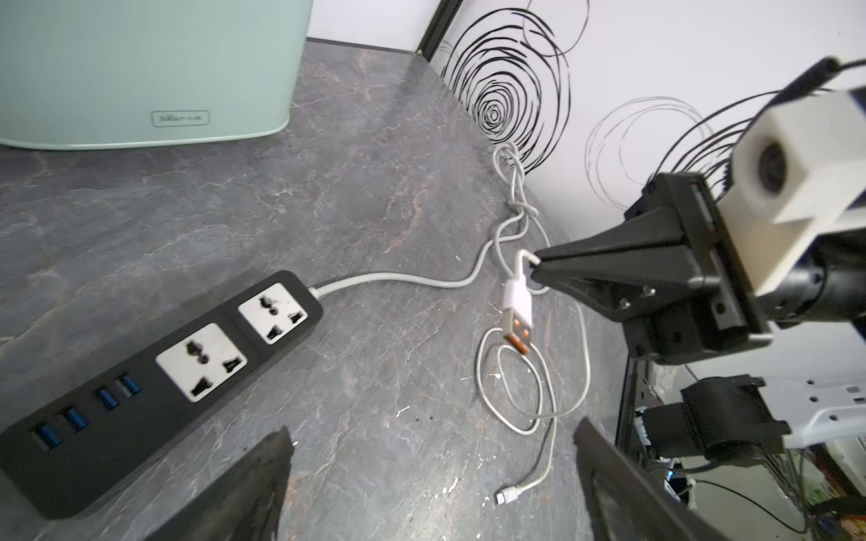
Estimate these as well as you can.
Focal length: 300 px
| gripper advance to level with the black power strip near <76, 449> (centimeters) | 3 |
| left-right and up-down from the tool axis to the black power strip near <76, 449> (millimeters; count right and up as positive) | [-167, -45] |
